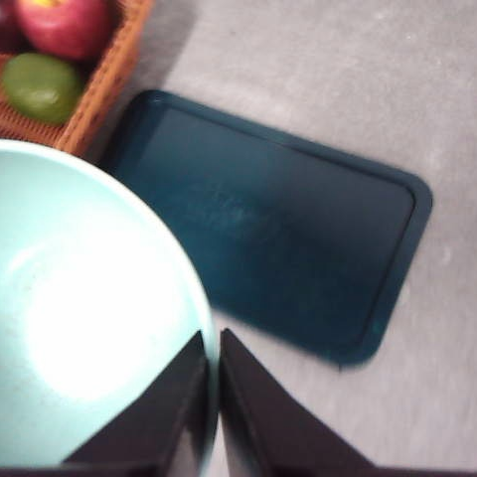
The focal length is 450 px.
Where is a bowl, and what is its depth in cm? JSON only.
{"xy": [43, 293], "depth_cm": 16.1}
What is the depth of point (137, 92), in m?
0.411
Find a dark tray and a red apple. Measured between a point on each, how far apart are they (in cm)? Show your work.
Dark tray: at (299, 233), depth ~ 35.5 cm
Red apple: at (66, 29), depth ~ 35.8 cm
Gap across the image ~ 24.6 cm
Depth gap = 35.8 - 35.5 = 0.3 cm
Distance = sqrt(gap across the image**2 + depth gap**2) = sqrt(24.6**2 + 0.3**2) = 24.6 cm
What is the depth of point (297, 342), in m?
0.333
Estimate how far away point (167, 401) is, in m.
0.084
